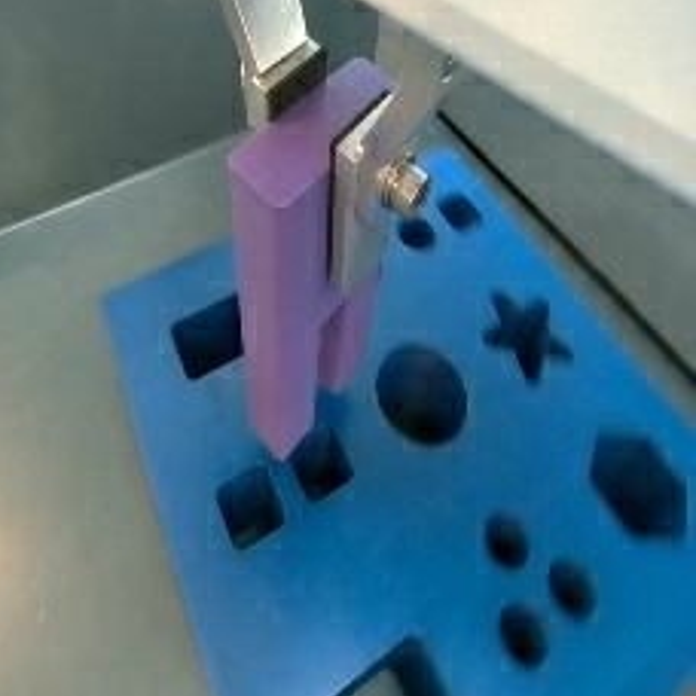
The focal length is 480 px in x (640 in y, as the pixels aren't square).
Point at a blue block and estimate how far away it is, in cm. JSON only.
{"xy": [493, 514], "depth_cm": 20.0}
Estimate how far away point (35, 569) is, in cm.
22.6
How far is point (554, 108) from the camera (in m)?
0.067
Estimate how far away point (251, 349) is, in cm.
16.3
